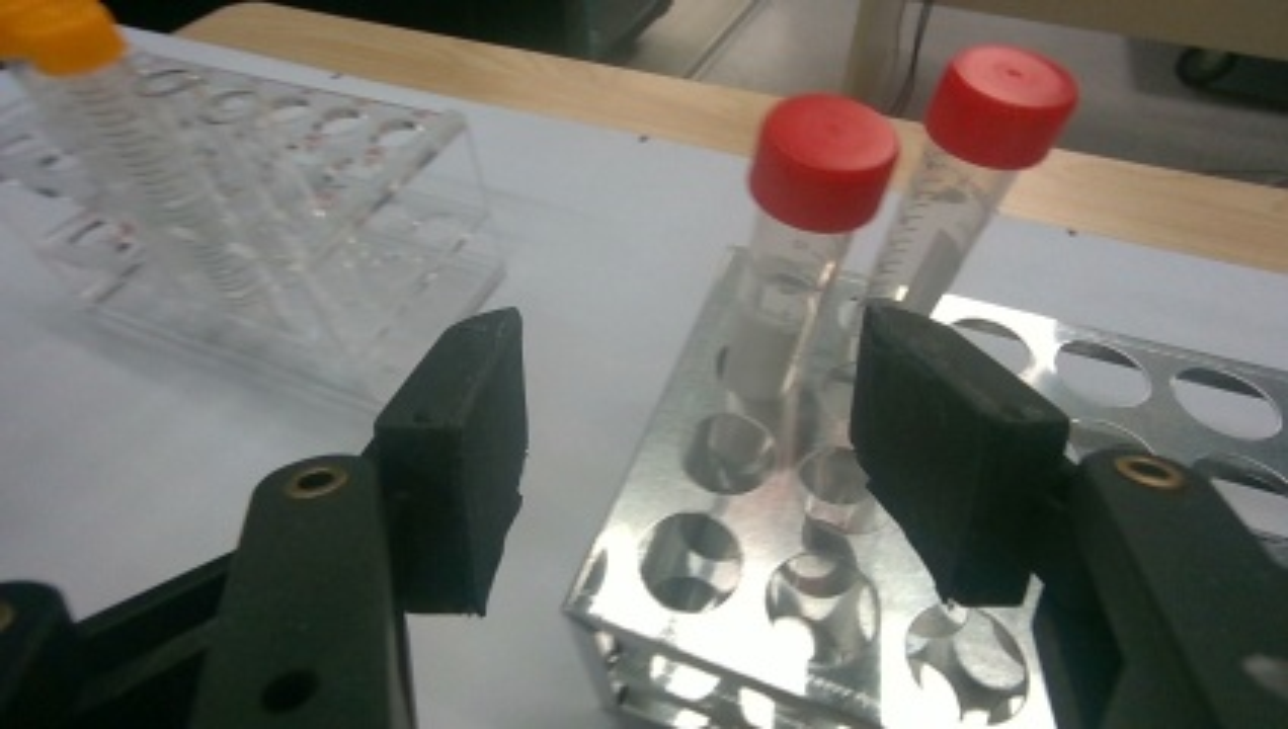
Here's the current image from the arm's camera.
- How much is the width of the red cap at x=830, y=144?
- 1.9 cm
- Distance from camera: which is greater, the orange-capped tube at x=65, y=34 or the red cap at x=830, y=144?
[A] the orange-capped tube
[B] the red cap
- A
